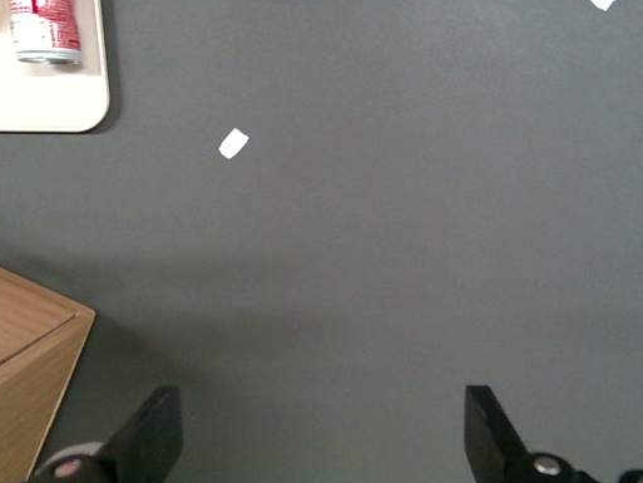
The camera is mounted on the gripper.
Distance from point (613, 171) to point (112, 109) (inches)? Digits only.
19.8
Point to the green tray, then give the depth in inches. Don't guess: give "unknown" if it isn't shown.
unknown
